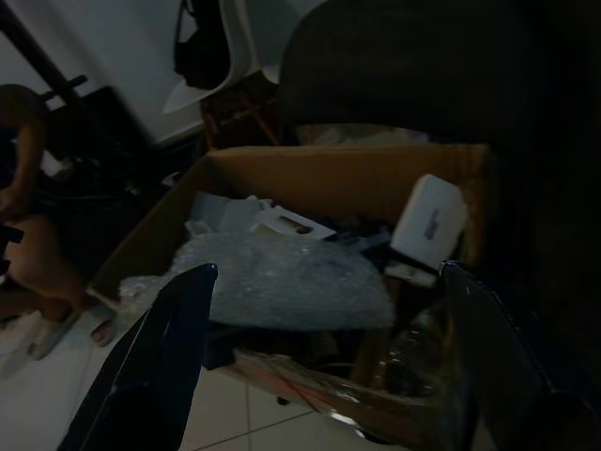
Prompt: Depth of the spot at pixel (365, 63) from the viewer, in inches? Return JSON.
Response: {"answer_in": 21.3}

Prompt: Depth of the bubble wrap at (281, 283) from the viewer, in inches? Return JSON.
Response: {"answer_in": 15.7}

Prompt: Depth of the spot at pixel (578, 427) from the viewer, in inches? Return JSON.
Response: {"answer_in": 2.5}

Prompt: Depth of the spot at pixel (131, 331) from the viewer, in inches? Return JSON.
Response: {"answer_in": 3.1}

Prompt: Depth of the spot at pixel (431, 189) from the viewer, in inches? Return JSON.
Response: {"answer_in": 18.7}

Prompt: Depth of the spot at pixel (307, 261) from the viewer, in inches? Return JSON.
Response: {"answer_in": 16.8}

